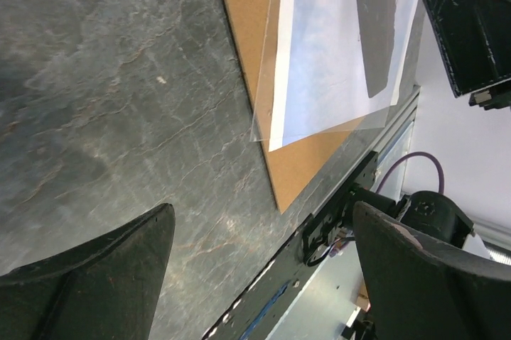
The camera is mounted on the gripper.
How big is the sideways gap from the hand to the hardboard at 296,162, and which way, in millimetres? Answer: 31 millimetres right
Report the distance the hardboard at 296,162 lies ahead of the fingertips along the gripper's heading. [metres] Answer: 0.114 metres
